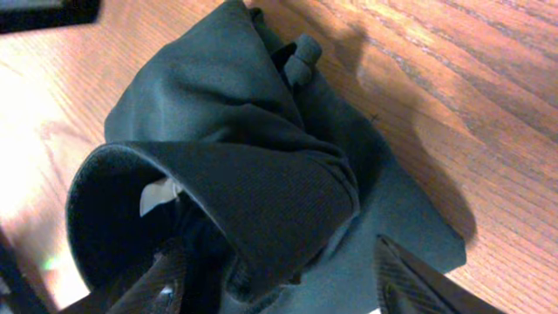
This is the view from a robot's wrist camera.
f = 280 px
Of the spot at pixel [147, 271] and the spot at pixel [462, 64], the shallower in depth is the spot at pixel [147, 271].
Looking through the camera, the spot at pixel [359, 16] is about 7.4 in away.
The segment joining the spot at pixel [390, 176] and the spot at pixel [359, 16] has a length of 4.3 in.
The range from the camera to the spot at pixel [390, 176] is 6.4 in.
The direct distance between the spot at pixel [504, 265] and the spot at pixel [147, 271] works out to 7.3 in.
